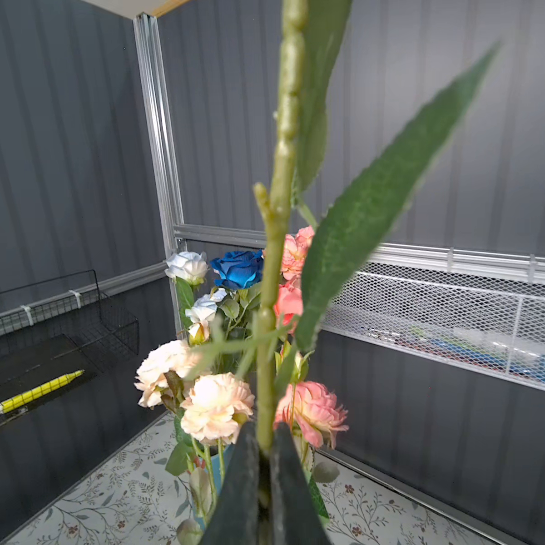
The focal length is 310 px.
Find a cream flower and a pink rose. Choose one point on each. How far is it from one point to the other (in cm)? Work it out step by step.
Cream flower: at (220, 400), depth ≈ 29.8 cm
Pink rose: at (314, 409), depth ≈ 25.6 cm
Offset in the image plane ≈ 8.6 cm
Depth offset = 29.8 - 25.6 = 4.2 cm
Total distance = sqrt(offset in the image plane^2 + depth offset^2) = sqrt(8.6^2 + 4.2^2) = 9.6 cm
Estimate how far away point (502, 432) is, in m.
0.513
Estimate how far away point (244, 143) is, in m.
0.670
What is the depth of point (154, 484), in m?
0.656
